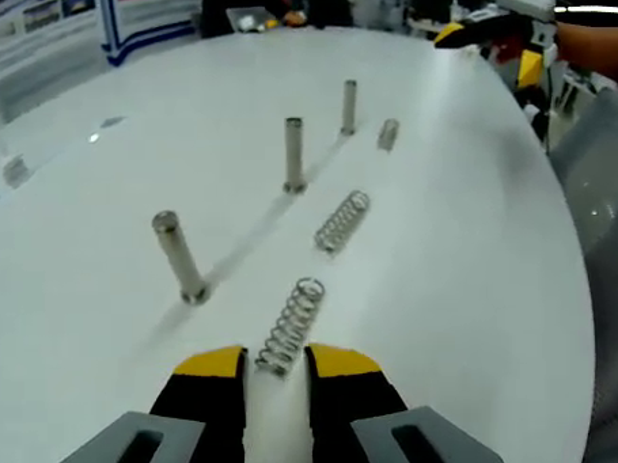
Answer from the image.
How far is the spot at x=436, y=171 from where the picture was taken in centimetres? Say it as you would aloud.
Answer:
Twenty-five centimetres
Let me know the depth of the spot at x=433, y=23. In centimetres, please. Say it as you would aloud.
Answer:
Four hundred fourteen centimetres
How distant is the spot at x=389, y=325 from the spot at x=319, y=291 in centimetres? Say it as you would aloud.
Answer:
Four centimetres
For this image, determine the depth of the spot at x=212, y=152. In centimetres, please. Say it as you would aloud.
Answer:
Twenty-six centimetres
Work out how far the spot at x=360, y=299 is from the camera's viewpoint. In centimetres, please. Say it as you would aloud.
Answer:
Sixteen centimetres
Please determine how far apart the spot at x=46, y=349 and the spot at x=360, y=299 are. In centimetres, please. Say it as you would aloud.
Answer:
Nineteen centimetres
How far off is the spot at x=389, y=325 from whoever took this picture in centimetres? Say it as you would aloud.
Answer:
Fifteen centimetres
